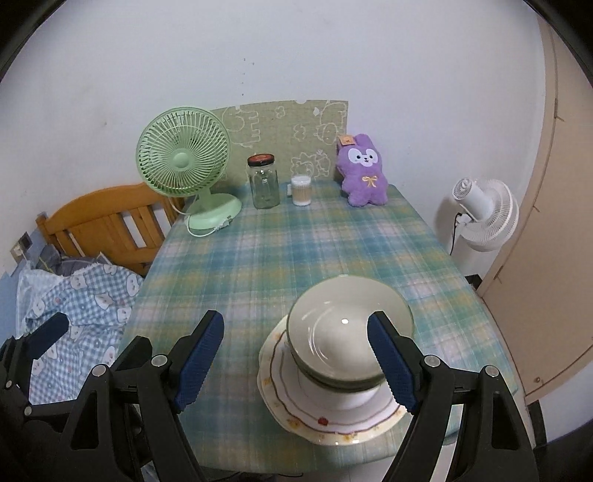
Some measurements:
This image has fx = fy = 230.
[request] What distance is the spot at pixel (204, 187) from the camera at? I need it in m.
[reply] 0.494 metres
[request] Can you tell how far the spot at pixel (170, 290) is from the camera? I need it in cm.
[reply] 41.1 centimetres
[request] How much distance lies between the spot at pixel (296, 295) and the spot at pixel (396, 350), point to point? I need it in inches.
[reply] 12.5 inches
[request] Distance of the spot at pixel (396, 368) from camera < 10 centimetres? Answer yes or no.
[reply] yes
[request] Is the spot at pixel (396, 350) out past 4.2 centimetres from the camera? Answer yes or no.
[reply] yes
